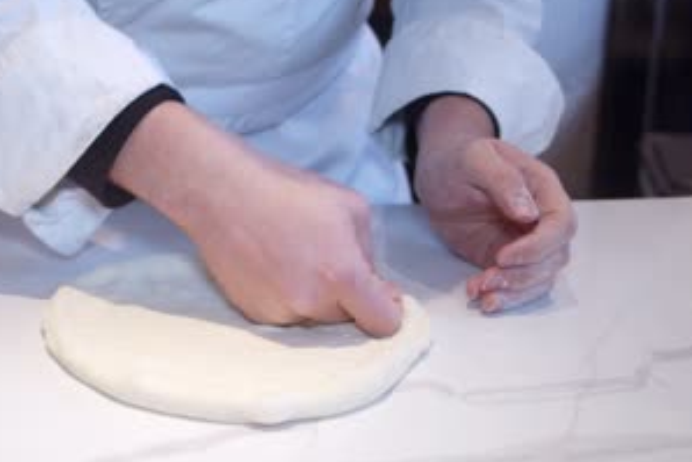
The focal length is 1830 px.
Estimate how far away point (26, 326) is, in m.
1.17
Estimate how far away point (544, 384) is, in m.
1.10
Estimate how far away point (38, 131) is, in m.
1.20
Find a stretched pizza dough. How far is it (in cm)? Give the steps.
Position in the image: (214, 349)
Endpoints: (42, 321), (400, 377)
Span in pixels = √((400 - 42)² + (377 - 321)²) = 362 px
Physical span ≈ 22.1 cm
Distance from the camera = focal length × physical span / span in pixels = 1830 × 22.1 / 362 = 111.7 cm
